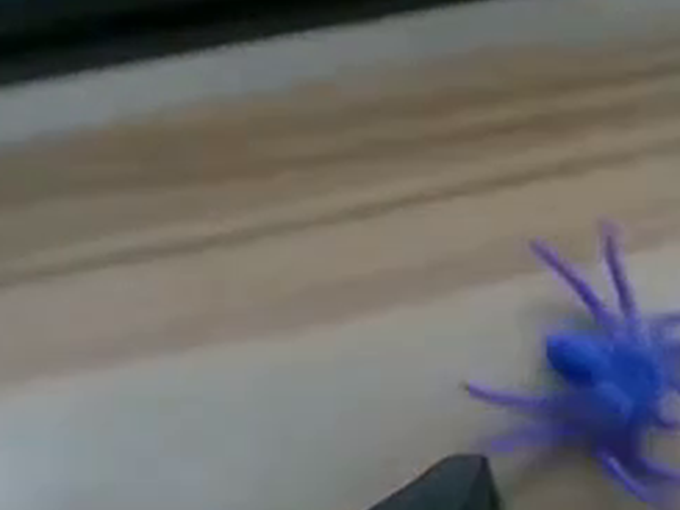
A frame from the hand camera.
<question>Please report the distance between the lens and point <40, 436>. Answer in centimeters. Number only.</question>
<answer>11.5</answer>
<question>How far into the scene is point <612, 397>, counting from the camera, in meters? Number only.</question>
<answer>0.105</answer>
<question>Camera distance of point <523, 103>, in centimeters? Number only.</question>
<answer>11.6</answer>
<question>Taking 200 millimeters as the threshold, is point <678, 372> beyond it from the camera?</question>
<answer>No</answer>
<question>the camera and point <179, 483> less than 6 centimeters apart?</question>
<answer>No</answer>
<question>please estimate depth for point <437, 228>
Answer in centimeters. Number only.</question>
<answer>11.4</answer>
